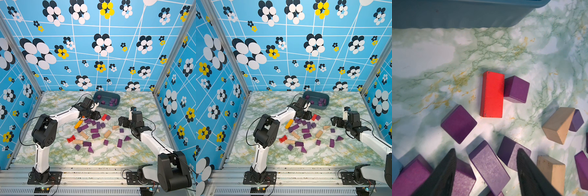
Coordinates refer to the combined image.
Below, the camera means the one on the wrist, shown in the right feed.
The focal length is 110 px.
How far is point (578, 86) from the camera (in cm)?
24.9
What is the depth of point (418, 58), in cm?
13.9
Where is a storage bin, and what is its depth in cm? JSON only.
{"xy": [441, 13], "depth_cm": 11.2}
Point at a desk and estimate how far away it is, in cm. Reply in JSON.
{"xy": [417, 59], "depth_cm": 13.8}
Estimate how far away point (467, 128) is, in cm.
12.6
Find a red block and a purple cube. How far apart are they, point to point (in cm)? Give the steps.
Red block: at (492, 94), depth: about 15.5 cm
Purple cube: at (515, 89), depth: about 15.3 cm
Difference in the image plane: about 3.4 cm
Depth difference = 15.5 - 15.3 = 0.2 cm
Distance = sqrt(difference in the image plane^2 + depth difference^2) = sqrt(3.4^2 + 0.2^2) = 3.4 cm
